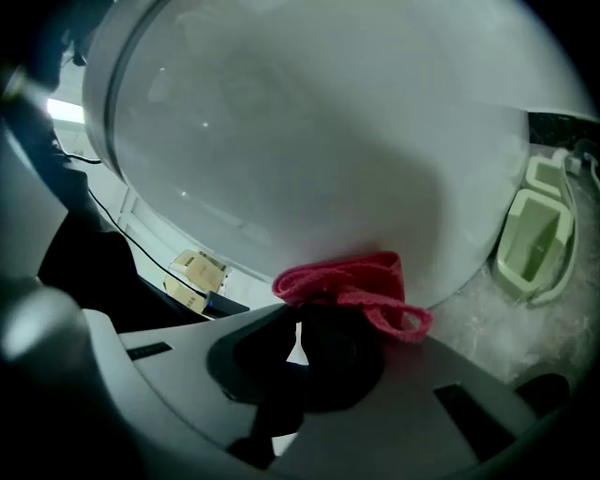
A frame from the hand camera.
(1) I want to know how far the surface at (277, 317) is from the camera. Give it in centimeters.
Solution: ~8.7 cm.
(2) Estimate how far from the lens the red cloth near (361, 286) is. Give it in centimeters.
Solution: ~10.0 cm.
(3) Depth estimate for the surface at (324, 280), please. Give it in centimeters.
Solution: ~10.0 cm.
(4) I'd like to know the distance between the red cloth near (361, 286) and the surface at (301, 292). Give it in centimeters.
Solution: ~4.6 cm.
